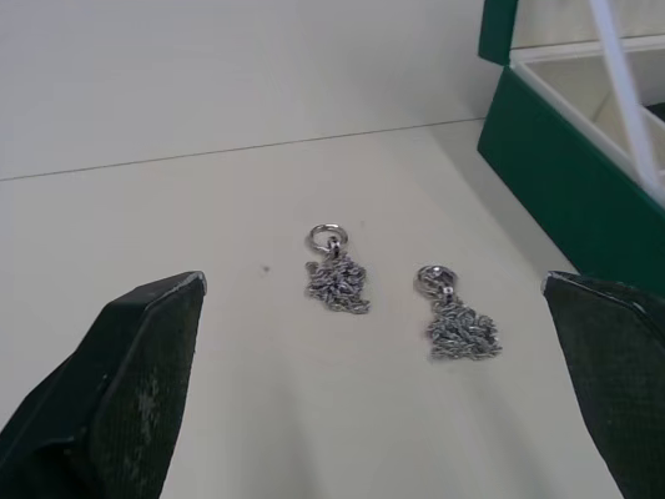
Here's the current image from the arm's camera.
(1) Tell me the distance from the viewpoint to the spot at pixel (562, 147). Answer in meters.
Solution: about 0.238 m
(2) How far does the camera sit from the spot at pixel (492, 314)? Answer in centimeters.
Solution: about 22.8 cm
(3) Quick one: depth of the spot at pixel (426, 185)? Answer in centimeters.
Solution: about 28.8 cm
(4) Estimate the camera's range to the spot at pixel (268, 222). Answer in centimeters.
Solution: about 26.2 cm
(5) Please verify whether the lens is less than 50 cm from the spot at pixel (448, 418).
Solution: yes
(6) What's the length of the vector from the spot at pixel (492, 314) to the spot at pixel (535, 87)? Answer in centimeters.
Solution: about 12.1 cm
